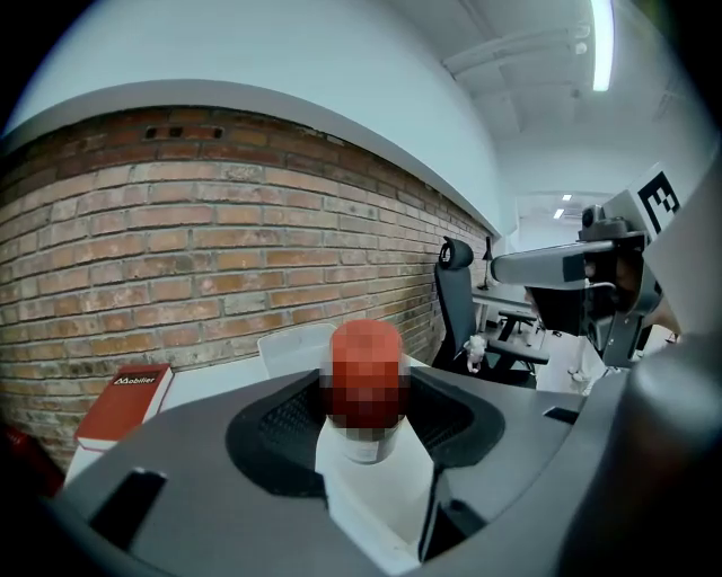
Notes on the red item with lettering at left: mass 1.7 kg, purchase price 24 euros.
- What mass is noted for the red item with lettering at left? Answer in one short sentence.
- Its noted mass is 1.7 kg.
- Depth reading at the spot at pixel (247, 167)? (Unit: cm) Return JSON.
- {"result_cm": 32.8}
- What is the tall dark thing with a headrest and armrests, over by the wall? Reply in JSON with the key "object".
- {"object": "office chair"}
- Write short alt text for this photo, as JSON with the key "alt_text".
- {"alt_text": "Fisheye view past a gripper holding a red-topped object, with a brick wall, a red item with lettering and an office chair behind"}
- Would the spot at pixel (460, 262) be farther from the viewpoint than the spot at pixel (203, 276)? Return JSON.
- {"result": true}
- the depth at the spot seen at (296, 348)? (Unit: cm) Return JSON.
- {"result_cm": 33.4}
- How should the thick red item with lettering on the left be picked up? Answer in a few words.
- Gently but firmly, by opposite edges.
